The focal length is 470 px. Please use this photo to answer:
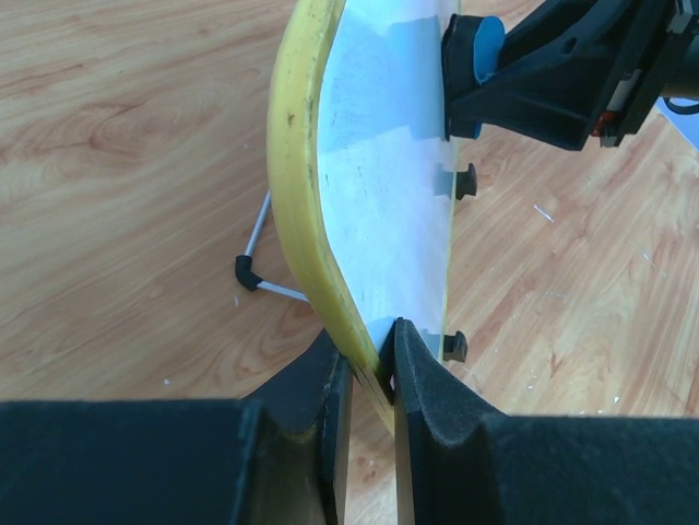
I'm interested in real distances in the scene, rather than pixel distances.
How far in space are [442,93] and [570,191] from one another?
0.303 meters

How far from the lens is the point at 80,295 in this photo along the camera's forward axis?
0.896ft

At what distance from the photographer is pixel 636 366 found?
1.389ft

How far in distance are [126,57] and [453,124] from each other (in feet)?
0.800

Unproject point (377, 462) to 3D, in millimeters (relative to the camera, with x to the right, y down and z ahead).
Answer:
(18, 126, 295)

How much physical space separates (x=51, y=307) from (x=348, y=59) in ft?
0.774

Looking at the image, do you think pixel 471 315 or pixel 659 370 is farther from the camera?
pixel 659 370

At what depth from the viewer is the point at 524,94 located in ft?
0.835

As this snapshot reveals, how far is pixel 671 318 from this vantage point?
1.554 ft

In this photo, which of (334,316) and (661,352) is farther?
(661,352)

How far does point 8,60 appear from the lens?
31.4cm

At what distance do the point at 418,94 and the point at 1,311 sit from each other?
240mm

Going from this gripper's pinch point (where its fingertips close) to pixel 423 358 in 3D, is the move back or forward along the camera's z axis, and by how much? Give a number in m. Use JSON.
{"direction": "back", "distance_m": 0.044}

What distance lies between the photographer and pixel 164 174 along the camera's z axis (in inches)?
12.74

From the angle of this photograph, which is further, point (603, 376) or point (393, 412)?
point (603, 376)

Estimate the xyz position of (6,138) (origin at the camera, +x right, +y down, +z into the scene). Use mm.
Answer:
(-206, -75, 293)

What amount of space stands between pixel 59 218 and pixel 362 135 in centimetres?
24.1

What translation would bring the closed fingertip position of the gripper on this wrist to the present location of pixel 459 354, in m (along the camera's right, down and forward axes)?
(0.070, 0.044, 0.177)

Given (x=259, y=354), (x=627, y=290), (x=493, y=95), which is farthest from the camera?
(x=627, y=290)

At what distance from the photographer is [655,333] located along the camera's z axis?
1.493 feet

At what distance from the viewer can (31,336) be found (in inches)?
10.07

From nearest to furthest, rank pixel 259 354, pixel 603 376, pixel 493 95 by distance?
pixel 493 95, pixel 259 354, pixel 603 376

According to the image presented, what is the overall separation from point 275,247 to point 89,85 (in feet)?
0.548

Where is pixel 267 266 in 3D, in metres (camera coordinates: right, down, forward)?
(-0.055, 0.003, 0.324)

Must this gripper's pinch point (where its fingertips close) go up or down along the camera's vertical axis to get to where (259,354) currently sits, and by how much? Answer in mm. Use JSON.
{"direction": "down", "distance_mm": 38}

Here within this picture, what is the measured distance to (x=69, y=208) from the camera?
0.291 m

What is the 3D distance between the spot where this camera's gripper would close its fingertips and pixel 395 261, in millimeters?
22
